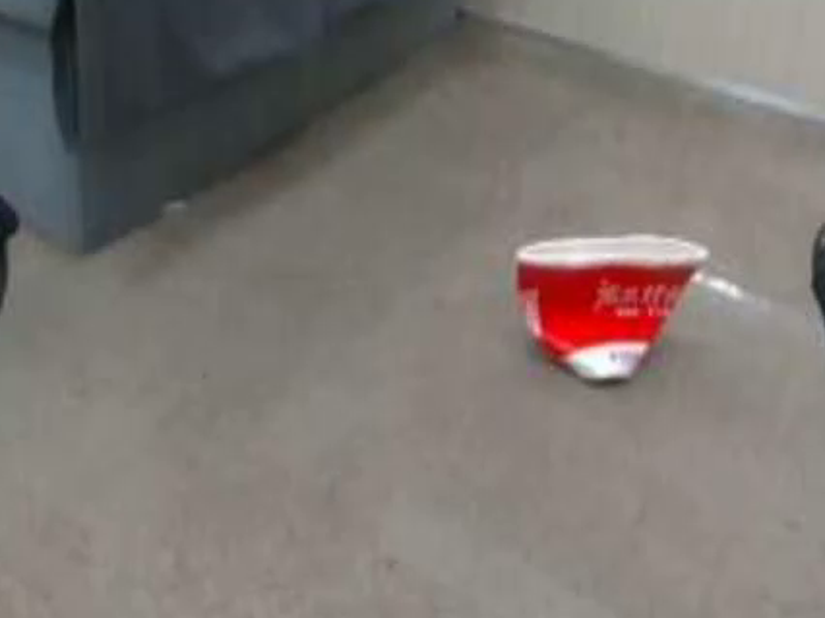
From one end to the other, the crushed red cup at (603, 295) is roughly 5.0 in.
